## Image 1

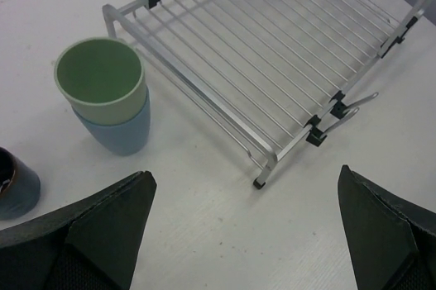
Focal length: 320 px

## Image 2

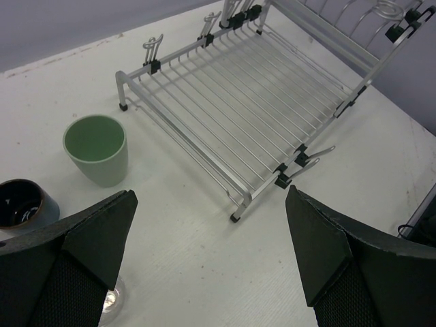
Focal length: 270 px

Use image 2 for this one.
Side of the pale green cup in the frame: left.
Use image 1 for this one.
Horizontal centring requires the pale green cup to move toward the right.
